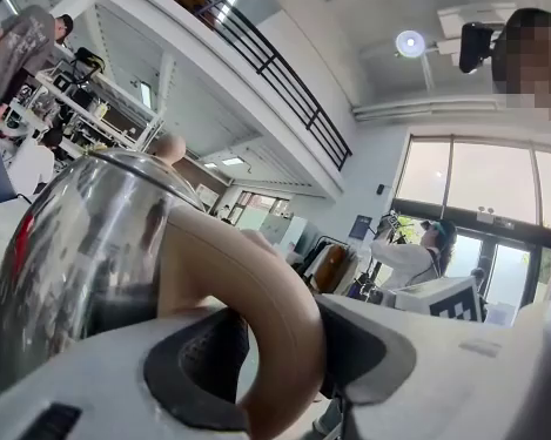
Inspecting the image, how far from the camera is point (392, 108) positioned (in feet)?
10.466

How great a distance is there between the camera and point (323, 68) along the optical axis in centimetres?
304.1

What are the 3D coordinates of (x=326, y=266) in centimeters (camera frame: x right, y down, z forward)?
(79.4, 74.8, 269.5)

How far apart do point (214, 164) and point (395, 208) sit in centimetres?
548.6

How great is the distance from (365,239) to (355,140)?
2.644m

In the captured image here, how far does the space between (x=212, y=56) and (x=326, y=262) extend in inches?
130.93

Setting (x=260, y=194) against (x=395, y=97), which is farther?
(x=260, y=194)

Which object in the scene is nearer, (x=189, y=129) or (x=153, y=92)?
(x=153, y=92)

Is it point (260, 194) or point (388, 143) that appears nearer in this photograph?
point (388, 143)

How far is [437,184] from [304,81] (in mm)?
3229

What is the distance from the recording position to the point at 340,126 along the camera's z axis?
3675 millimetres

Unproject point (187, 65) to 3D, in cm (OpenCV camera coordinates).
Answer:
(-113.7, -195.9, 167.2)

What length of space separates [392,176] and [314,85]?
7.989ft

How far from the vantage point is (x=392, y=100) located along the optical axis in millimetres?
3325

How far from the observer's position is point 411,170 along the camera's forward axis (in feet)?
9.937

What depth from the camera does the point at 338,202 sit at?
11.861 feet

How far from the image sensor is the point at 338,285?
250.2cm

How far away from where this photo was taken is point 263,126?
2352 mm

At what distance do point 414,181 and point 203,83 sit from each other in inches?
168.08

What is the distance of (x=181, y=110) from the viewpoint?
11.786 ft

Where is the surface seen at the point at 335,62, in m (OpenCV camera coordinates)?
(1.313, -3.496, 3.003)
